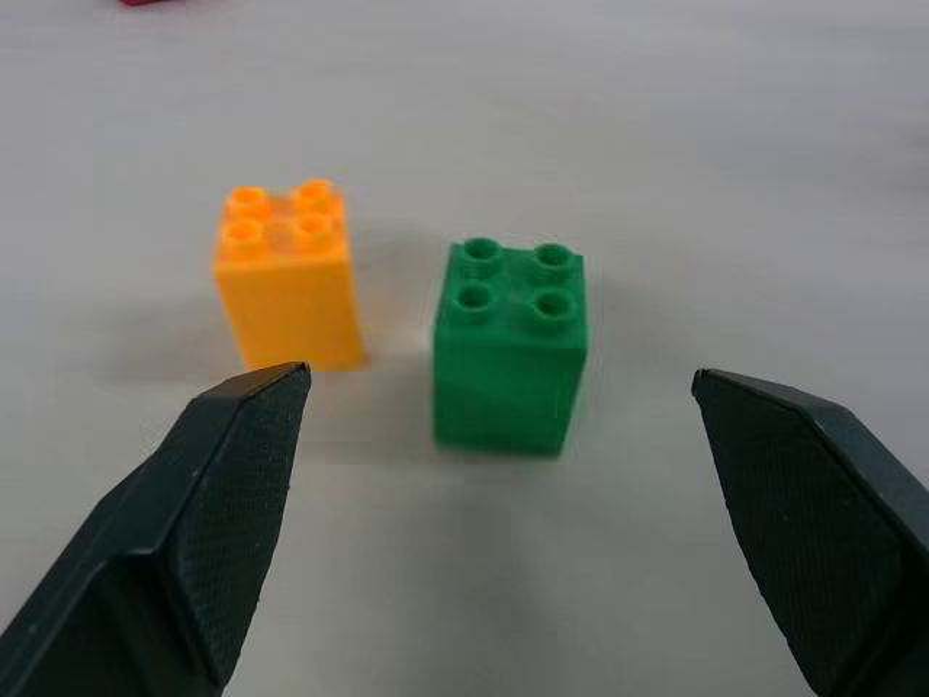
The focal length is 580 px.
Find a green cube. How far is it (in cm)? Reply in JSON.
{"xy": [511, 318], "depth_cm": 12.2}
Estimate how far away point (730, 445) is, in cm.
8.9
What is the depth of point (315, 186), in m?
0.151
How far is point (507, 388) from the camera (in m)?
0.126
